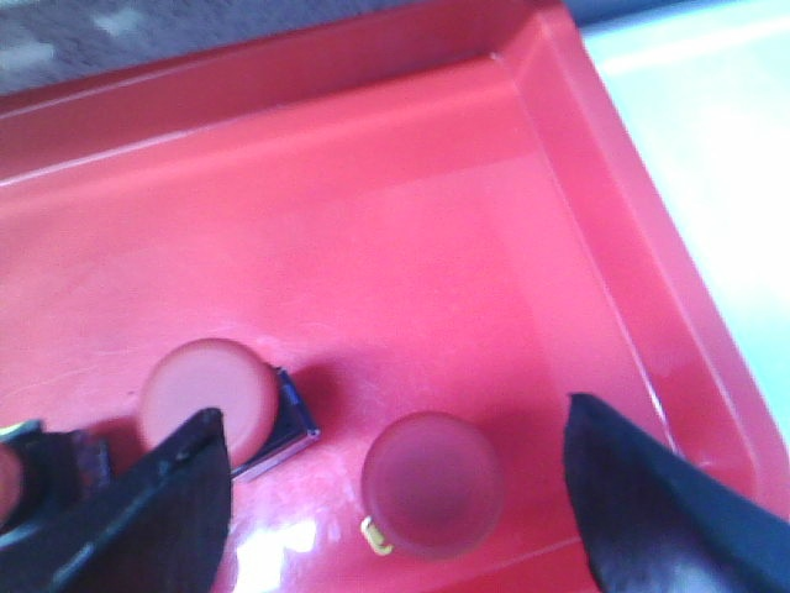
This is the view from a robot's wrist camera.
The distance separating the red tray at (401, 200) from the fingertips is 6.6 in.
